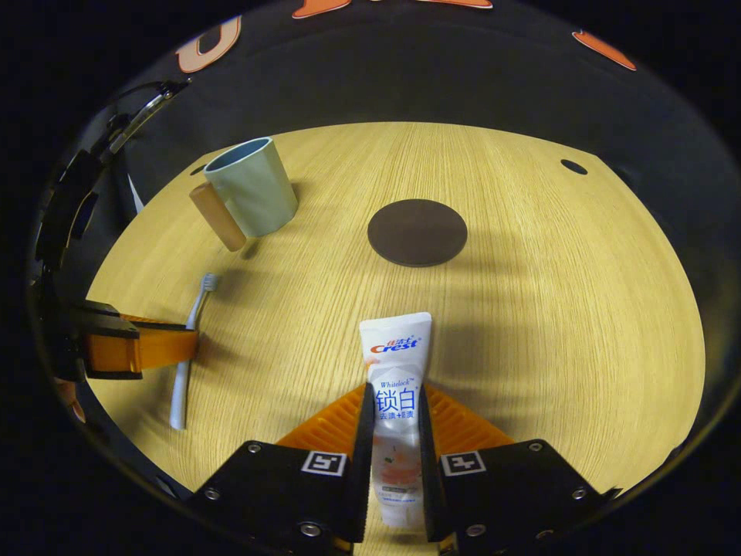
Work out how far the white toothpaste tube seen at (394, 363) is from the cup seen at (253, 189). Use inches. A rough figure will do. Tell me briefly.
About 8 inches, straight-line.
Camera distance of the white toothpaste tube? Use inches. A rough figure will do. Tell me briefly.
Roughly 6 inches.
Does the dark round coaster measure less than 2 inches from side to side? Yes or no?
no
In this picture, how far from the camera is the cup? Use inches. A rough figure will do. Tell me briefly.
The cup sits about 7 inches away.
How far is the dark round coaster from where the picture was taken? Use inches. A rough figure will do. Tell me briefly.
Roughly 8 inches from the viewpoint.
